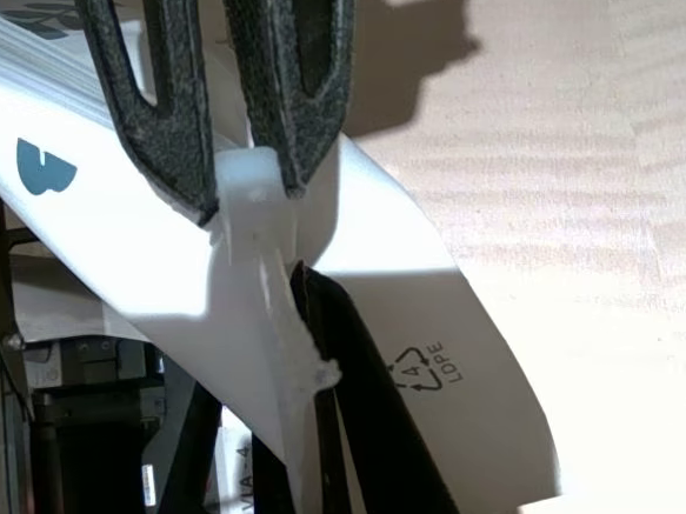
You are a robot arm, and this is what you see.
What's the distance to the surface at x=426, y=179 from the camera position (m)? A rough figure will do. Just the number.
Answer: 0.26
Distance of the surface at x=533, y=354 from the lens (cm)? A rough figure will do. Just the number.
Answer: 25
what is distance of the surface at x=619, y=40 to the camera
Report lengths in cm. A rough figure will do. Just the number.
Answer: 27
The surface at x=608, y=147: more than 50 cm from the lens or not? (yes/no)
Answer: no
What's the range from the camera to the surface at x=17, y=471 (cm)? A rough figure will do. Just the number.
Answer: 40
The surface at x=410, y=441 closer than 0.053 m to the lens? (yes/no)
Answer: no
